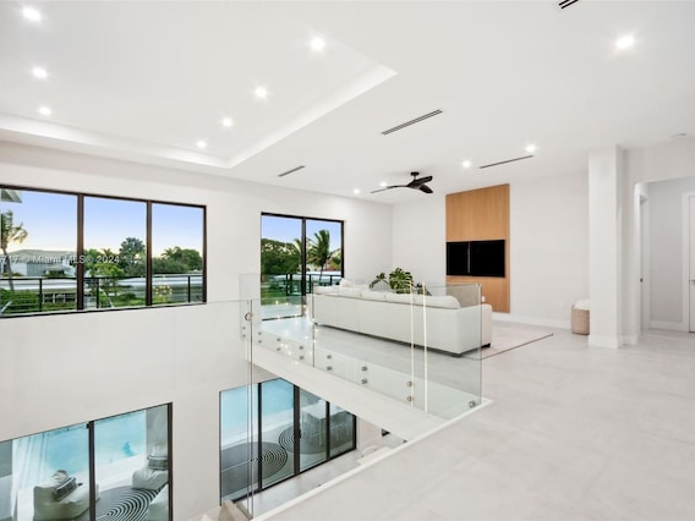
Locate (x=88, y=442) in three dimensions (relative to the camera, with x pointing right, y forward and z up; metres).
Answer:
(-3.77, 5.18, -2.65)

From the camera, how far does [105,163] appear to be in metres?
5.59

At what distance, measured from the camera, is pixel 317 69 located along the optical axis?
10.9 feet

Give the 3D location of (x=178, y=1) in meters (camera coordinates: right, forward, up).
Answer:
(-1.19, 2.48, 1.82)

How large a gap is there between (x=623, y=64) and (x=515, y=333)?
424 cm

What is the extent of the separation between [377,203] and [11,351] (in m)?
7.47

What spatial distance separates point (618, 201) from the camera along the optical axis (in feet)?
16.2

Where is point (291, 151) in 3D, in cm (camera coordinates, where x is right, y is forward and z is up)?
(-82, 516, 161)

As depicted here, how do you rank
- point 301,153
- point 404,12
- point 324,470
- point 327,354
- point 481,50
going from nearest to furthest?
point 404,12 → point 481,50 → point 327,354 → point 301,153 → point 324,470

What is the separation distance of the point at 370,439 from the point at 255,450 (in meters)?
2.65

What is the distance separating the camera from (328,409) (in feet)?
23.6

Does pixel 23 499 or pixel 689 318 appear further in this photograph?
pixel 689 318

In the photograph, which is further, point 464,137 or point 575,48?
point 464,137

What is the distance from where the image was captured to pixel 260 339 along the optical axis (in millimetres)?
4466

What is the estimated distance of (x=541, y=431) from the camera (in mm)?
2447

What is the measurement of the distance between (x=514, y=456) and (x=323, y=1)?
9.97ft

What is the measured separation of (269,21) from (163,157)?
374 cm

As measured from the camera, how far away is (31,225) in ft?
16.9

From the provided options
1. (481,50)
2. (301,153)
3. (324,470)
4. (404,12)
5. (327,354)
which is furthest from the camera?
(324,470)

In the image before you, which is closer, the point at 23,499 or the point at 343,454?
the point at 23,499

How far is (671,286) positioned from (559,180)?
2.68m

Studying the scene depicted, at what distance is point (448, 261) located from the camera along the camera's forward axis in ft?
27.4

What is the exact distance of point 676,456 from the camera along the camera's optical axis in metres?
2.08
